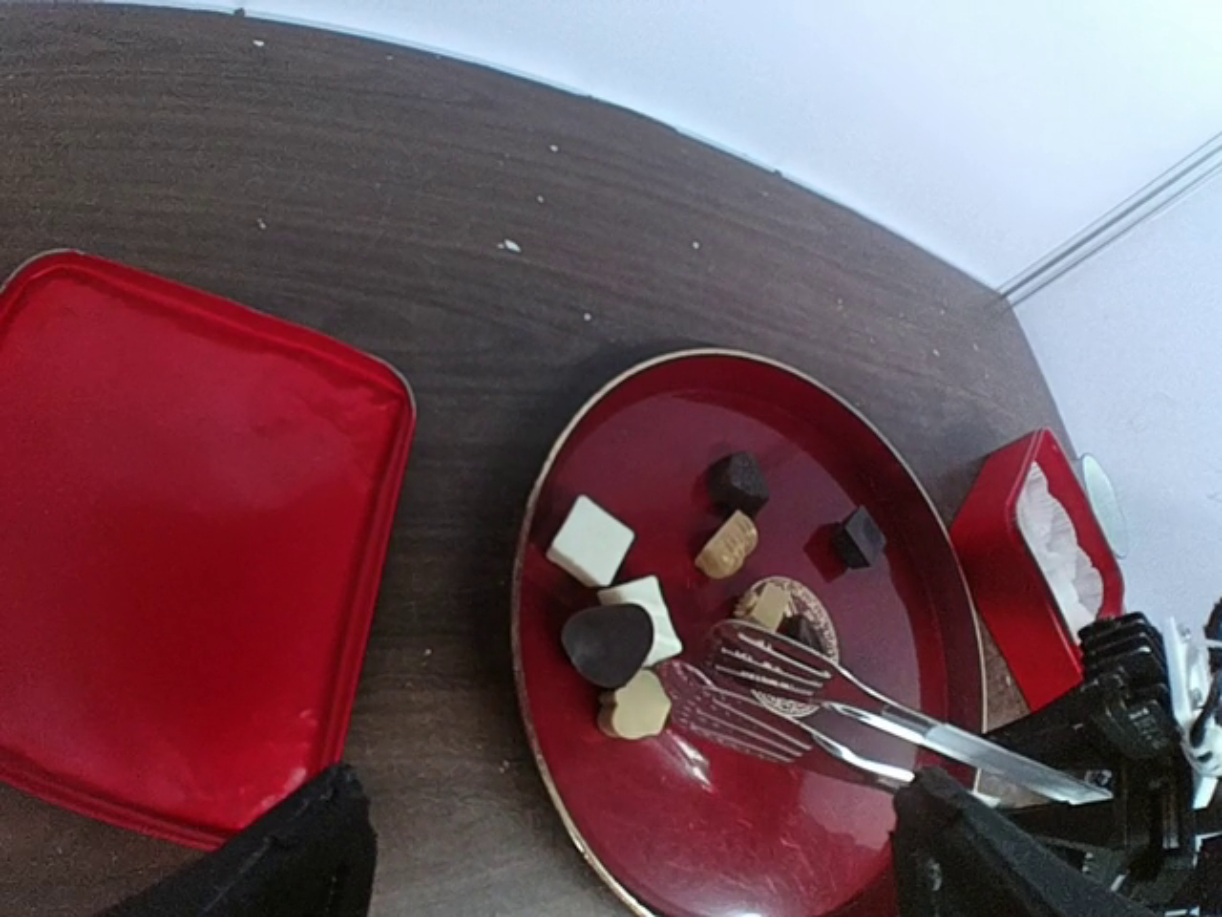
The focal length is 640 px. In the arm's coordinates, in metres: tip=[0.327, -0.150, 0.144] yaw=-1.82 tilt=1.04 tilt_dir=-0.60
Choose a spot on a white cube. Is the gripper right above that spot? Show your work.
White cube: at (592, 543)
Spot straight below the gripper: (434, 799)
Offset right in the picture ≈ 0.047 m
Offset up in the picture ≈ 0.100 m
Picture right, in the arm's axes = (cos(yaw), sin(yaw)) = (cos(-1.82), sin(-1.82)) = (-0.247, -0.969)
Picture up, in the arm's axes = (-sin(yaw), cos(yaw)) = (0.969, -0.247)
Move = offset right × picture right + offset up × picture up = 0.047 × (-0.247, -0.969) + 0.100 × (0.969, -0.247) = (0.085, -0.070) m
Goal = tip + move = (0.327, -0.150) + (0.085, -0.070) = (0.412, -0.220) m
Length of the move = √(0.085² + (-0.070)²) = 0.110 m
Lined up (within 0.02 m)? 0.110 ≥ 0.02, so no
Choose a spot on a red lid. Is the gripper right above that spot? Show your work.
Red lid: at (205, 453)
Spot straight below the gripper: (434, 799)
Offset right in the picture ≈ -0.103 m
Offset up in the picture ≈ 0.104 m
Picture right, in the arm's axes = (cos(yaw), sin(yaw)) = (cos(-1.82), sin(-1.82)) = (-0.247, -0.969)
Picture up, in the arm's axes = (-sin(yaw), cos(yaw)) = (0.969, -0.247)
Move = offset right × picture right + offset up × picture up = -0.103 × (-0.247, -0.969) + 0.104 × (0.969, -0.247) = (0.126, 0.074) m
Goal = tip + move = (0.327, -0.150) + (0.126, 0.074) = (0.453, -0.076) m
Length of the move = √(0.126² + 0.074²) = 0.146 m
Lined up (within 0.02 m)? 0.146 ≥ 0.02, so no
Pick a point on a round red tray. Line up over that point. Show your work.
Round red tray: at (697, 830)
Spot straight below the gripper: (434, 799)
Offset right in the picture ≈ 0.109 m
Offset up in the picture ≈ -0.008 m
Picture right, in the arm's axes = (cos(yaw), sin(yaw)) = (cos(-1.82), sin(-1.82)) = (-0.247, -0.969)
Picture up, in the arm's axes = (-sin(yaw), cos(yaw)) = (0.969, -0.247)
Move = offset right × picture right + offset up × picture up = 0.109 × (-0.247, -0.969) + (-0.008) × (0.969, -0.247) = (-0.035, -0.104) m
Goal = tip + move = (0.327, -0.150) + (-0.035, -0.104) = (0.292, -0.254) m
Length of the move = √((-0.035)² + (-0.104)²) = 0.110 m
Lined up before moving (within 0.02 m)? 0.110 ≥ 0.02, so no
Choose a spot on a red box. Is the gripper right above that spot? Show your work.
Red box: at (1012, 593)
Spot straight below the gripper: (434, 799)
Offset right in the picture ≈ 0.367 m
Offset up in the picture ≈ 0.124 m
Picture right, in the arm's axes = (cos(yaw), sin(yaw)) = (cos(-1.82), sin(-1.82)) = (-0.247, -0.969)
Picture up, in the arm's axes = (-sin(yaw), cos(yaw)) = (0.969, -0.247)
Move = offset right × picture right + offset up × picture up = 0.367 × (-0.247, -0.969) + 0.124 × (0.969, -0.247) = (0.030, -0.386) m
Goal = tip + move = (0.327, -0.150) + (0.030, -0.386) = (0.357, -0.536) m
Length of the move = √(0.030² + (-0.386)²) = 0.387 m
Lined up (within 0.02 m)? 0.387 ≥ 0.02, so no
